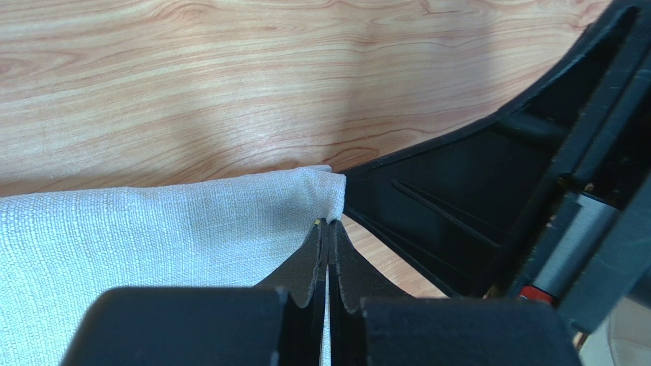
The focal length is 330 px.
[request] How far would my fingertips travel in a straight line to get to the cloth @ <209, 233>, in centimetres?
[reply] Something like 5.1 centimetres.
